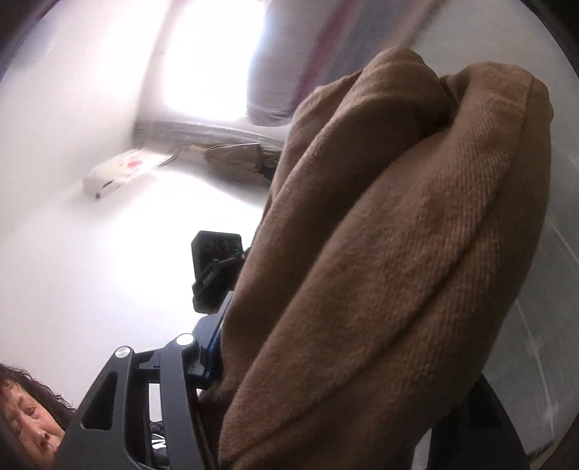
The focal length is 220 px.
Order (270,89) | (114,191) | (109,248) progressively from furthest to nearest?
(114,191)
(109,248)
(270,89)

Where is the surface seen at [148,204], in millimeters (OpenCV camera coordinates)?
(-1241, -336, 1671)

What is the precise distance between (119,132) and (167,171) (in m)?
0.90

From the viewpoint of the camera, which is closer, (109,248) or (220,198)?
(109,248)

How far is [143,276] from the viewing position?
47.13 inches

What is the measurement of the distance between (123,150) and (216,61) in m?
1.59

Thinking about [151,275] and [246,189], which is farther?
[246,189]

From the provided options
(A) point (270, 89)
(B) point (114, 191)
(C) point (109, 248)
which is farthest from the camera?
(B) point (114, 191)

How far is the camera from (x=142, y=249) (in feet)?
4.37

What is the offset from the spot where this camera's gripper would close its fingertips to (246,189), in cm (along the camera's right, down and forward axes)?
(-46.8, -62.0, 222.6)

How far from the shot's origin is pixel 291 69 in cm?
63.4

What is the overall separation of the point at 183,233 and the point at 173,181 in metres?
0.80

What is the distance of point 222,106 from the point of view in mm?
2119

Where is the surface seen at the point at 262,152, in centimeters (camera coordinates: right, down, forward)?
(-29.2, -96.6, 224.6)

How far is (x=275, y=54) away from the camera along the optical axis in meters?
0.58

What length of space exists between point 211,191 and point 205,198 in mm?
144

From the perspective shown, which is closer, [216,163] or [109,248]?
[109,248]

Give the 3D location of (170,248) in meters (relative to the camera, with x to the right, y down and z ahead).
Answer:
(-0.859, 0.042, 1.459)

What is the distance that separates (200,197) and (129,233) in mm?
813

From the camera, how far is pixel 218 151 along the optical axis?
7.153 ft

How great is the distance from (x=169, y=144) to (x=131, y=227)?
141.4cm

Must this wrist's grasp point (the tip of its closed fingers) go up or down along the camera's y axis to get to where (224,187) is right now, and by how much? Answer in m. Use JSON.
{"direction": "up", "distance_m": 0.616}

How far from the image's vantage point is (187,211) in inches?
70.87

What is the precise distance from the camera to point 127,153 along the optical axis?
5.888 feet

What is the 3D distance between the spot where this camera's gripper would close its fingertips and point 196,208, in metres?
1.96

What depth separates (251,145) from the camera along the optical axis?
2128 millimetres
